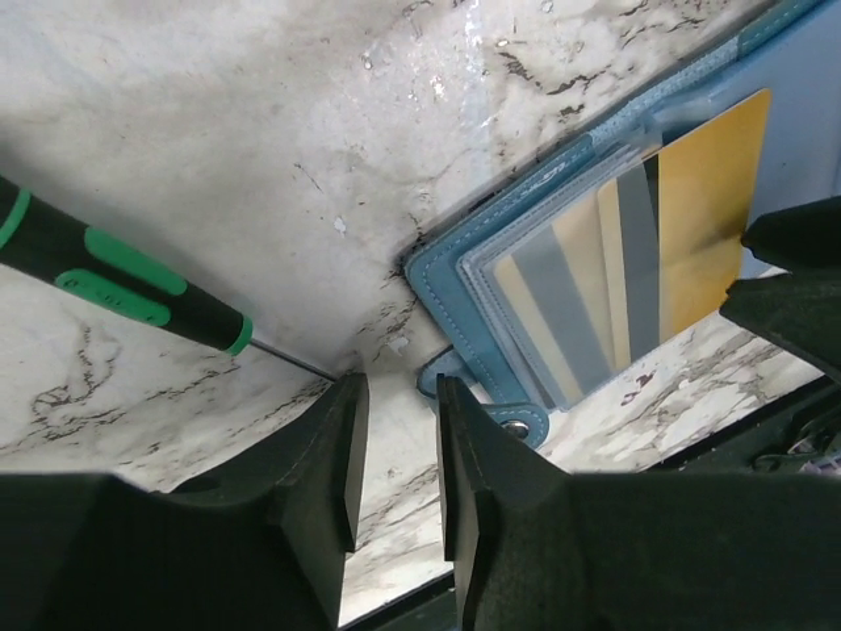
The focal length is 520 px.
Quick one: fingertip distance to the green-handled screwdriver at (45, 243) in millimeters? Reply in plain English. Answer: About 91 millimetres.
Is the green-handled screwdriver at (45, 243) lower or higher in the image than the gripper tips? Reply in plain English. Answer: In the image, the green-handled screwdriver at (45, 243) appears higher than the gripper tips.
